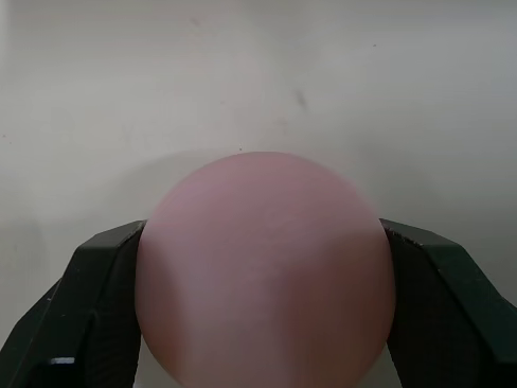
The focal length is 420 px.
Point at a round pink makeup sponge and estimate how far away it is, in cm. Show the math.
Position in the image: (266, 283)
Edge pixels: (136, 285), (393, 285)
Size in pixels = 393 - 136 = 257 px
True size: about 5.2 cm
Distance = focal length * true size / size in pixels = 420 * 5.2 / 257 = 8.5 cm
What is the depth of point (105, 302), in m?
0.067
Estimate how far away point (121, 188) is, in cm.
11.4
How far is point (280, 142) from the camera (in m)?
0.120
